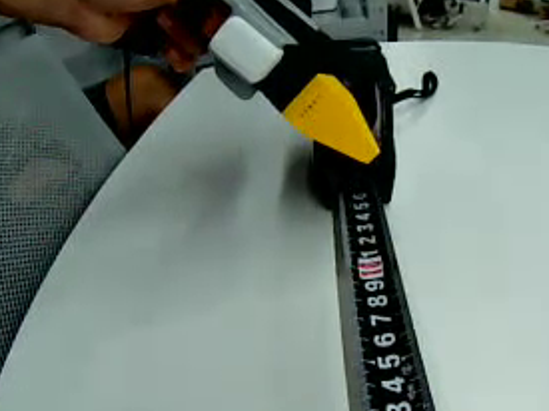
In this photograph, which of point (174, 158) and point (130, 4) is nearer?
point (130, 4)

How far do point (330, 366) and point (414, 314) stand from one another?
0.135ft

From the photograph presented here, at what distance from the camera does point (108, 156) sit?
1.264ft

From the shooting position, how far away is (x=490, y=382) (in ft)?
0.416

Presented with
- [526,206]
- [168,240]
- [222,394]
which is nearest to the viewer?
[222,394]

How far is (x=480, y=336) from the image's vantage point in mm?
144

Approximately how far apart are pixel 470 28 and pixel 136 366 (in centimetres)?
404.7

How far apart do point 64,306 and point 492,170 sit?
270mm

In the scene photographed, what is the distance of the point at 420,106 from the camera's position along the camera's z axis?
1.088 ft

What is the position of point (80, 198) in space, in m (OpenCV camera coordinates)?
(-0.172, -0.011, 0.343)

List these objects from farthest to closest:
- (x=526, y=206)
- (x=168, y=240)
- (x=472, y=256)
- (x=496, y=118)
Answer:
(x=496, y=118) → (x=168, y=240) → (x=526, y=206) → (x=472, y=256)

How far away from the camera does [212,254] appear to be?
0.742ft

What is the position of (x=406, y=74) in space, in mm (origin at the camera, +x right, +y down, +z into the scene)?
(130, -141, 417)

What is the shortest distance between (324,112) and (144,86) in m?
0.901

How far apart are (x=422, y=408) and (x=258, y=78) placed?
160 mm

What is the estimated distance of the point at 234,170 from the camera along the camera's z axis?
0.309 meters

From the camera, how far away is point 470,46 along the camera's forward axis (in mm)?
502

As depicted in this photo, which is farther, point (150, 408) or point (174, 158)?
point (174, 158)

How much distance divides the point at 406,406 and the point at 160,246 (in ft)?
0.571

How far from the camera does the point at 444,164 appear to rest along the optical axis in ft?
0.825

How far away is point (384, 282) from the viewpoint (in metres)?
0.166

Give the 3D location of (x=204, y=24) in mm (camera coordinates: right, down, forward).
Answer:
(-43, -95, 211)
